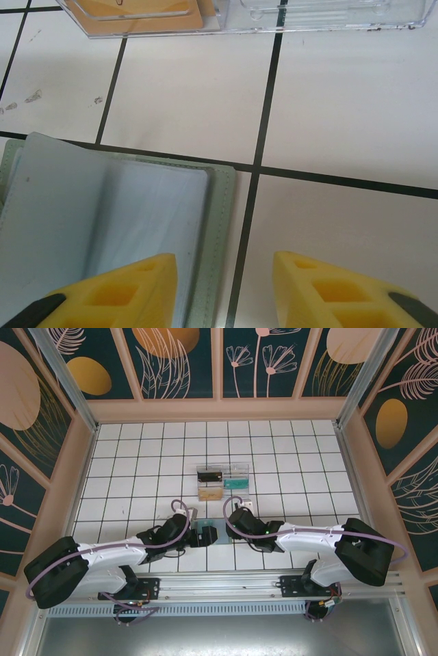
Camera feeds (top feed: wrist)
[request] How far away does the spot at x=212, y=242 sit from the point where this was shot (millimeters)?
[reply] 132 millimeters
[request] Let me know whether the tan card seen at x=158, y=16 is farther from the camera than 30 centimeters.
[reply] no
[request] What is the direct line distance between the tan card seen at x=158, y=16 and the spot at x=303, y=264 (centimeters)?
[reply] 15.7 centimeters
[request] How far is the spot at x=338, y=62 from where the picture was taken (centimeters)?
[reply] 13.2 centimeters
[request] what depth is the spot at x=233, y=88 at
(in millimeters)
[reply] 146 millimeters
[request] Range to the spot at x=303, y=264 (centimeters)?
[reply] 8.0 centimeters
